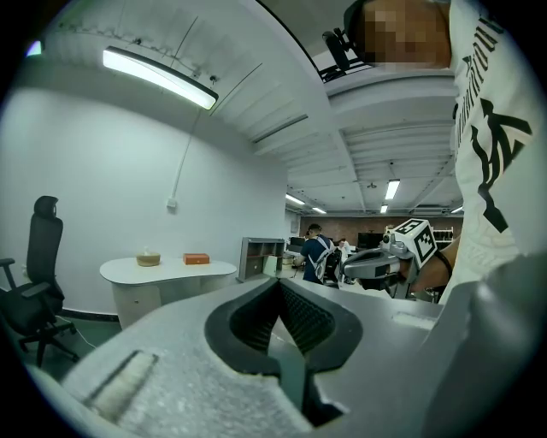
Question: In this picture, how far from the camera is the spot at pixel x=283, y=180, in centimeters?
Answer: approximately 259.9 cm

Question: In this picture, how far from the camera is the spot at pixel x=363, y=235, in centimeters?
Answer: approximately 483.7 cm

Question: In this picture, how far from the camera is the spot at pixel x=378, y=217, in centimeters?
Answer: approximately 462.5 cm

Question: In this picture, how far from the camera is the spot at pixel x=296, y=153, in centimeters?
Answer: approximately 223.4 cm

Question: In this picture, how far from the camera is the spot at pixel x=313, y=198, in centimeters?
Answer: approximately 491.7 cm

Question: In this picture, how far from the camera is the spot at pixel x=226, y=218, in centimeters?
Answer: approximately 166.0 cm

